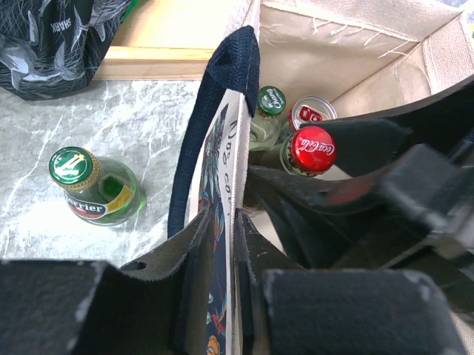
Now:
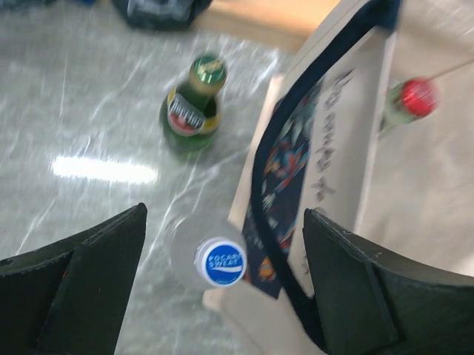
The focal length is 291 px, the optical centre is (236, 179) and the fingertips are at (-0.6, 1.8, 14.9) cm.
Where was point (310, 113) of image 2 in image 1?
[216, 166]
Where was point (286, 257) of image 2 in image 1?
[225, 341]
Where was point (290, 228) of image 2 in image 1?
[223, 306]
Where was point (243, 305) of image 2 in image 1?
out of view
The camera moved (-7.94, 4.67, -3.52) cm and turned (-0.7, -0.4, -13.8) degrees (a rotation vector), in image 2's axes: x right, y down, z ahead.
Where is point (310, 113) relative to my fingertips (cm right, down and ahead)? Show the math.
In image 1: (216, 166)
Lens distortion: small
With the camera's turn undone = (216, 166) rotated by (0.7, 0.4, 13.8) degrees = (222, 158)
Parallax in x = 222 − 310 = -88 px
Pixels from centre = 222 − 236 = -14 px
Depth = (focal length × move right − pixels from centre × move ahead) / parallax = (291 × (-7.94) − (-14) × (-3.52)) / (-88) = (-2310.54 − 49.28) / (-88) = -2359.82 / (-88) = 26.8 cm
Right of the camera = (x − centre x) × depth / focal length = (310 − 236) × 26.8 / 291 = 6.8 cm
Down from the camera = (y − centre y) × depth / focal length = (113 − 179) × 26.8 / 291 = -6.1 cm
From the fingertips = (right, down, depth) − fingertips = (6.8, -6.1, 26.8) − (-0.6, 1.8, 14.9) = (7.4, -7.9, 11.9) cm
Between the fingers? no
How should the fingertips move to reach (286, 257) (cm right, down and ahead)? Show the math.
In image 1: (225, 341)
Lens distortion: small
With the camera's turn undone = (225, 341) rotated by (0.7, 0.4, 13.8) degrees = (189, 329)
Parallax in x = 189 − 286 = -97 px
Pixels from centre = 189 − 236 = -47 px
Depth = (focal length × move right − pixels from centre × move ahead) / parallax = (291 × (-7.94) − (-47) × (-3.52)) / (-97) = (-2310.54 − 165.44) / (-97) = -2475.98 / (-97) = 25.5 cm
Right of the camera = (x − centre x) × depth / focal length = (286 − 236) × 25.5 / 291 = 4.4 cm
Down from the camera = (y − centre y) × depth / focal length = (257 − 179) × 25.5 / 291 = 6.8 cm
From the fingertips = (right, down, depth) − fingertips = (4.4, 6.8, 25.5) − (-0.6, 1.8, 14.9) = (5.0, 5.0, 10.6) cm
Between the fingers? no
